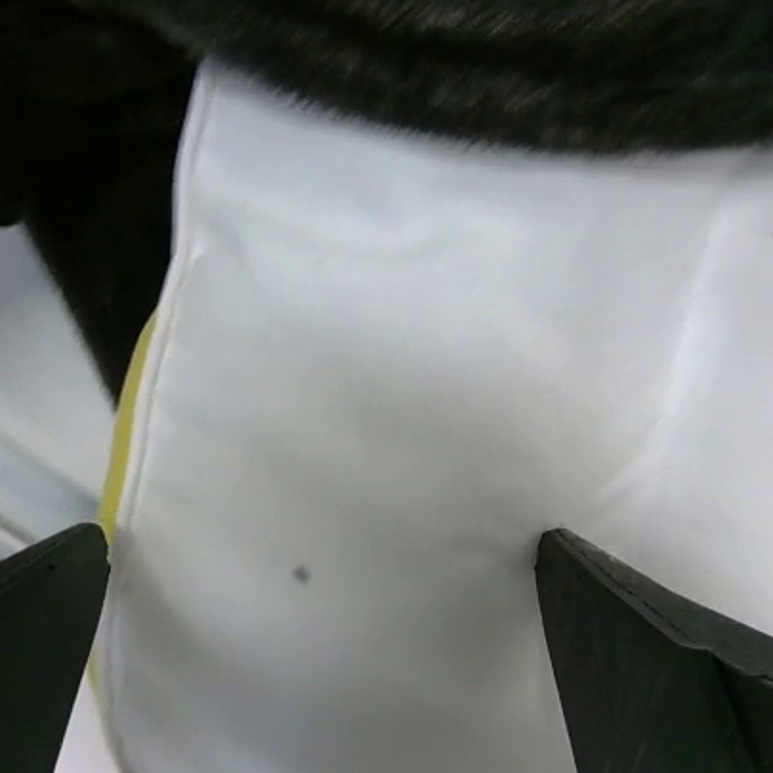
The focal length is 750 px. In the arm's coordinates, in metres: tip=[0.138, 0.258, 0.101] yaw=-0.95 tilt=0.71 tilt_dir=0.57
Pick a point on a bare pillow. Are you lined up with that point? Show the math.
Bare pillow: at (388, 474)
Going straight down, the gripper lands at: (317, 537)
Error right in the image ≈ 0.015 m
Error up in the image ≈ 0.014 m
Image right, in the arm's axes = (cos(yaw), sin(yaw)) = (cos(-0.95), sin(-0.95)) = (0.582, -0.813)
Image up, in the arm's axes = (-sin(yaw), cos(yaw)) = (0.813, 0.582)
Move = error right × image right + error up × image up = 0.015 × (0.582, -0.813) + 0.014 × (0.813, 0.582) = (0.020, -0.004) m
New position = tip + move = (0.138, 0.258) + (0.020, -0.004) = (0.158, 0.254) m
Length of the move = √(0.020² + (-0.004)²) = 0.02040 m
Lined up (within 0.02 m)? 0.02040 ≥ 0.02, so no
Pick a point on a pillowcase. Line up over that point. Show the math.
Pillowcase: at (426, 359)
Going straight down, the gripper lands at: (317, 537)
Error right in the image ≈ 0.022 m
Error up in the image ≈ 0.038 m
Image right, in the arm's axes = (cos(yaw), sin(yaw)) = (cos(-0.95), sin(-0.95)) = (0.582, -0.813)
Image up, in the arm's axes = (-sin(yaw), cos(yaw)) = (0.813, 0.582)
Move = error right × image right + error up × image up = 0.022 × (0.582, -0.813) + 0.038 × (0.813, 0.582) = (0.044, 0.004) m
New position = tip + move = (0.138, 0.258) + (0.044, 0.004) = (0.182, 0.262) m
Length of the move = √(0.044² + 0.004²) = 0.044 m
Lined up already (within 0.02 m)? 0.044 ≥ 0.02, so no
